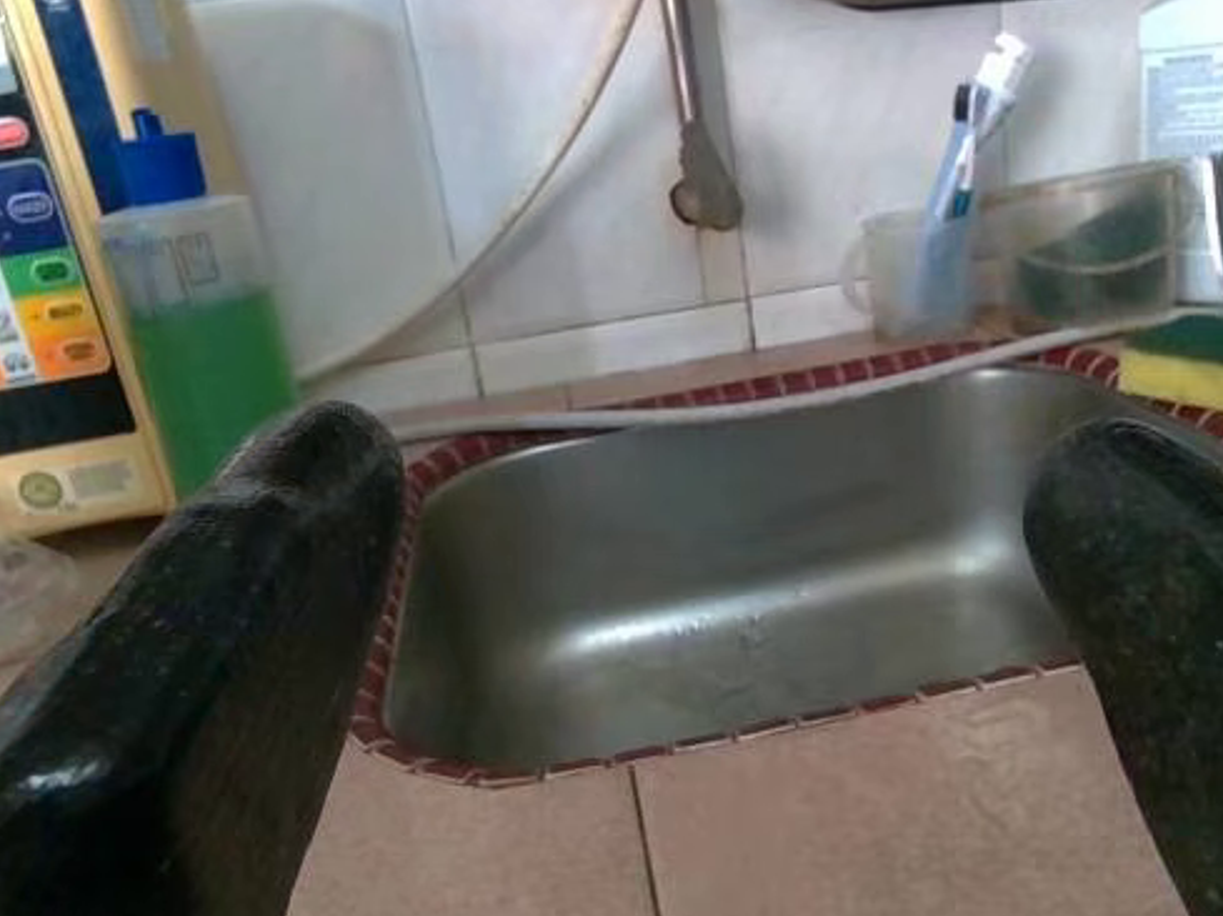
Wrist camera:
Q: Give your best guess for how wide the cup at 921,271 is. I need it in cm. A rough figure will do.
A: 9
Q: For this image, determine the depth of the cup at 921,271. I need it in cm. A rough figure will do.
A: 65
